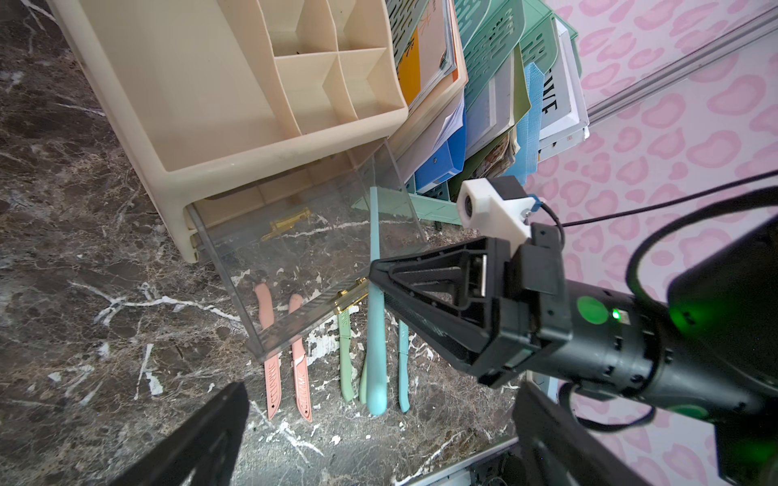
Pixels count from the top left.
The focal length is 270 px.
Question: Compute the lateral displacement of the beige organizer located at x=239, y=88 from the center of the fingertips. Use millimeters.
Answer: 103 mm left, roughly.

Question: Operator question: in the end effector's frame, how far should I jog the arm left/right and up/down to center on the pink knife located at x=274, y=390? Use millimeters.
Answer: Move the gripper 144 mm left and 249 mm down.

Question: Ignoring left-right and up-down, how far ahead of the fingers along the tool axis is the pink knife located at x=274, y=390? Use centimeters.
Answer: 18.4 cm more.

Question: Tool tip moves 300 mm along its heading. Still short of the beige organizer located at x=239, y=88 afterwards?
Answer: No.

